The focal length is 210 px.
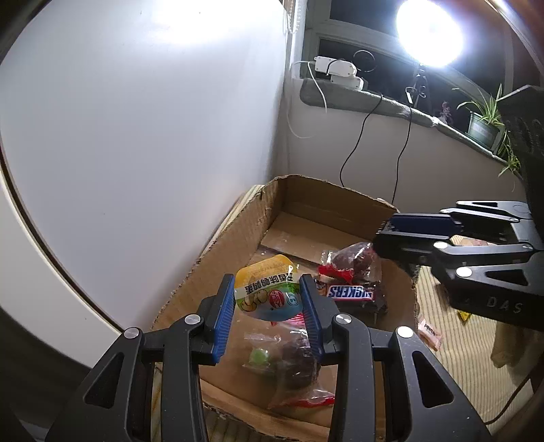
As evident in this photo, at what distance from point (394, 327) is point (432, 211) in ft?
2.262

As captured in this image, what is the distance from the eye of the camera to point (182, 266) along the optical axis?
21.8 cm

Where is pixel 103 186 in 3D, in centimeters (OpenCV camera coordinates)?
(-9.7, -2.3, 9.4)

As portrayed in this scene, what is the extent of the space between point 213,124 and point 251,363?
9.51 inches

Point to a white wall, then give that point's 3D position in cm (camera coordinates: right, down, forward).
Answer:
(135,119), at (-8.6, -6.9, 10.3)

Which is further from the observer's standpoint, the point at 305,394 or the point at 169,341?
the point at 305,394

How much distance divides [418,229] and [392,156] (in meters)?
0.524

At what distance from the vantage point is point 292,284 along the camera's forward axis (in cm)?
11.3

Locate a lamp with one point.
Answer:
[430,30]

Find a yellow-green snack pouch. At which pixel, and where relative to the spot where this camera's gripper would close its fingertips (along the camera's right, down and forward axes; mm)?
[268,289], offset (0, 0, -20)

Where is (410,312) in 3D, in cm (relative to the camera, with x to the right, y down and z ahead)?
(11.5, 7.1, 13.0)

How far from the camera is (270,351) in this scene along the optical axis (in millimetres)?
153

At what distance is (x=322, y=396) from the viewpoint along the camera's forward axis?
119mm

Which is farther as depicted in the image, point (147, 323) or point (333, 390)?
point (147, 323)

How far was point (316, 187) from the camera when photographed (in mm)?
266

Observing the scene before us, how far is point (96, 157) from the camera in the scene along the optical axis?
0.270 ft

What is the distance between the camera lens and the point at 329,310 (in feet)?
0.277

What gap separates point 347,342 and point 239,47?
0.314 meters

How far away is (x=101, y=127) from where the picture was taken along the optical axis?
79 mm

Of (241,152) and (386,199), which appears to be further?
(386,199)

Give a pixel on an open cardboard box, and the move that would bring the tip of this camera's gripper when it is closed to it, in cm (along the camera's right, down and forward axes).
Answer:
[217, 251], offset (-4.1, -1.3, 3.9)
